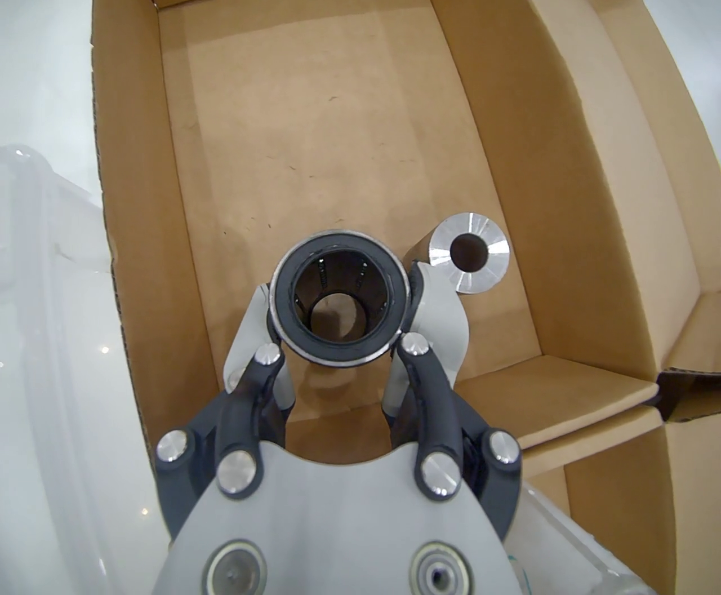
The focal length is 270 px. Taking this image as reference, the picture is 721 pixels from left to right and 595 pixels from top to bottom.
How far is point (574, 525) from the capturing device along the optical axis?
0.315 ft

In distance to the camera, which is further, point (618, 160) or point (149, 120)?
point (149, 120)

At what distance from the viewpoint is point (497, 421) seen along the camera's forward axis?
0.372ft

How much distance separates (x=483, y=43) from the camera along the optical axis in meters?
0.154

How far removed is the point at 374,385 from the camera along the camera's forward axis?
0.532 feet

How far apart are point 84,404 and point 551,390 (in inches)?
10.53

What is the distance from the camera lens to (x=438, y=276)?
0.344ft

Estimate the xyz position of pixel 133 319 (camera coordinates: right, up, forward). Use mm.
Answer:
(-85, -14, 103)

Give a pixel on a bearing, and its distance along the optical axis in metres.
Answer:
(339, 243), 0.105 metres

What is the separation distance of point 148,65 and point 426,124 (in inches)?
7.06

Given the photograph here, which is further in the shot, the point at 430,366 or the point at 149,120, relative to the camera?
the point at 149,120

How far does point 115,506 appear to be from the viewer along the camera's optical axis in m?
0.154

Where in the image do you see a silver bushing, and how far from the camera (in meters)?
(499,251), 0.120 meters

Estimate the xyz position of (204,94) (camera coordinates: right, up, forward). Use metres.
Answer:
(-0.098, 0.128, 0.174)

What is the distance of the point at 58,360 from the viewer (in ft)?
0.520

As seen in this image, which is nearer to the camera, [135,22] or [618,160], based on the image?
[618,160]

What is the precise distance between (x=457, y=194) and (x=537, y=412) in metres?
0.131

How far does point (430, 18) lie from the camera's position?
0.604 feet

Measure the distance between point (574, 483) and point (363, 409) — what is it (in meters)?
0.147
